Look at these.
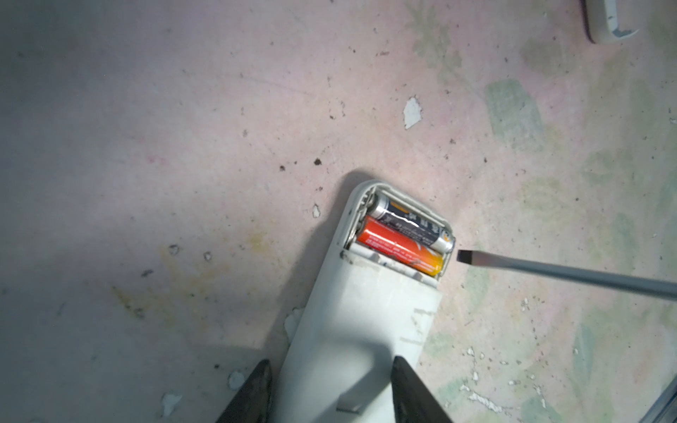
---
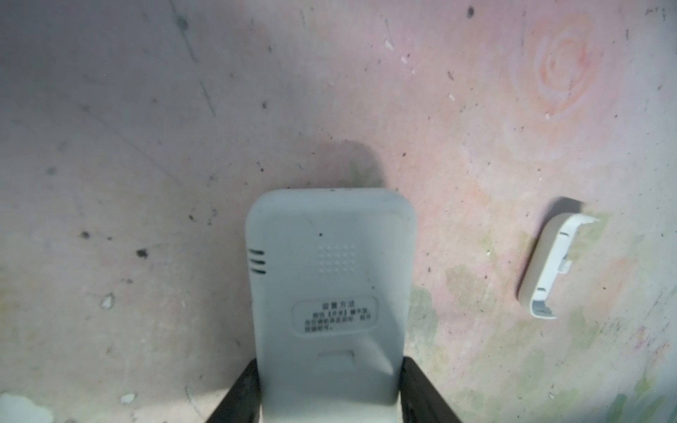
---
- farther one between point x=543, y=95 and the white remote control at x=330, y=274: point x=543, y=95
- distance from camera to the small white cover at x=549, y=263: 12.9 cm
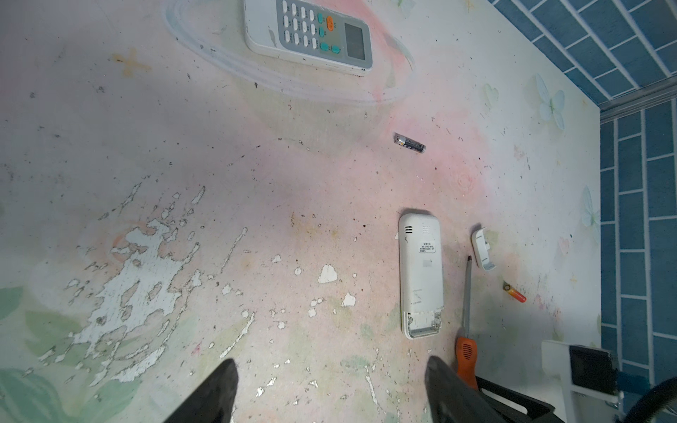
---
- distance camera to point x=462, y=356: 29.8 cm
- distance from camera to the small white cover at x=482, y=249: 34.0 cm
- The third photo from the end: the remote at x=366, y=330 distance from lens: 9.2 cm
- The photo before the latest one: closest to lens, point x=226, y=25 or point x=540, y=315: point x=226, y=25
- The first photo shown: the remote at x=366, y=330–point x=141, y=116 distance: 10.4 cm
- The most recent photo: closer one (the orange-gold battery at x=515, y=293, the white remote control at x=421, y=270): the white remote control
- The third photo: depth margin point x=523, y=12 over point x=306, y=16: 19.4 cm
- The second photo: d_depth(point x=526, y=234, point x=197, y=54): 5.7 cm
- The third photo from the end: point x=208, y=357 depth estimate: 9.1 cm
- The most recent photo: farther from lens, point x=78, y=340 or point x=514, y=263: point x=514, y=263
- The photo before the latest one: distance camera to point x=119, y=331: 7.7 cm
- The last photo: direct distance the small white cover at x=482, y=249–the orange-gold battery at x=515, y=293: 8.9 cm
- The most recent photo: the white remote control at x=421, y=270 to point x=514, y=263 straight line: 21.3 cm
